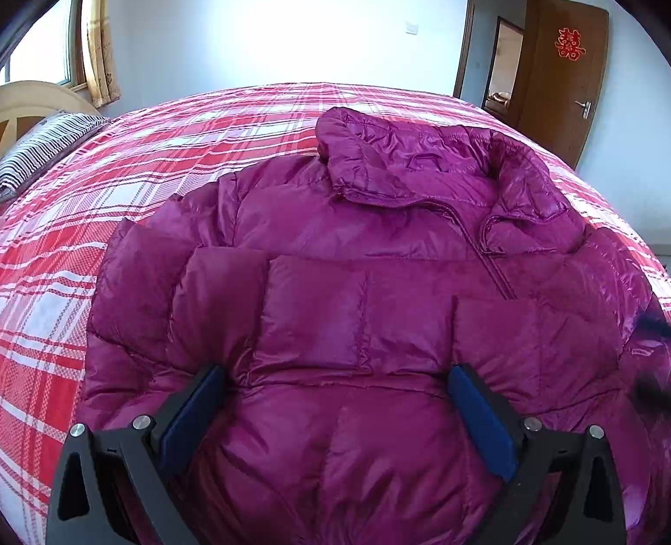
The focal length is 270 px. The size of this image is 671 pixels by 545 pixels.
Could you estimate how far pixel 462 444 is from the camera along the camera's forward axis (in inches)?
3.06

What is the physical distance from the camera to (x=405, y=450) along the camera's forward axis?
7.6 cm

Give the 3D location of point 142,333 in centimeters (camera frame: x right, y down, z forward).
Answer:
(-8.6, 2.6, 9.5)

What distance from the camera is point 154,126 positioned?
45.1cm

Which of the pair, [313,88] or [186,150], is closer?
[186,150]

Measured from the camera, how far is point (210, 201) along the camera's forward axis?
15.8 cm

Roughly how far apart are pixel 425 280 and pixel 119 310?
149 mm

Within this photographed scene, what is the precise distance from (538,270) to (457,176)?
118 millimetres

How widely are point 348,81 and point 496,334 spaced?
2048mm

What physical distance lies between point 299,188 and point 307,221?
2.9 centimetres

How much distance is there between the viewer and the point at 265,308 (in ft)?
0.35

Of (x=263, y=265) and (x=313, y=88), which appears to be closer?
(x=263, y=265)

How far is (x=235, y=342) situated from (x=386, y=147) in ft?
0.72

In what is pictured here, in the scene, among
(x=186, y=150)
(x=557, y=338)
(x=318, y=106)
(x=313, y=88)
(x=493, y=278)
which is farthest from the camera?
(x=313, y=88)

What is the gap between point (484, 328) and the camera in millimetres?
105

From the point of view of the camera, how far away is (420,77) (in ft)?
5.22

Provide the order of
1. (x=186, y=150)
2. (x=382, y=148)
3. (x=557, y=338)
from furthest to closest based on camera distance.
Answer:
(x=186, y=150), (x=382, y=148), (x=557, y=338)

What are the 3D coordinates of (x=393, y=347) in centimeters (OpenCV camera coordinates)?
(2.3, 3.0, 10.3)

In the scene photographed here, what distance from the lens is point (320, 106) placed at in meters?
0.47

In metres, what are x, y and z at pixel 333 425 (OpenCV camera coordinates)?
(-0.001, 0.052, 0.082)

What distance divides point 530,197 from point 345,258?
0.546ft

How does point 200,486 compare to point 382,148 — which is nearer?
point 200,486

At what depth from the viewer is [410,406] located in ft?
0.30
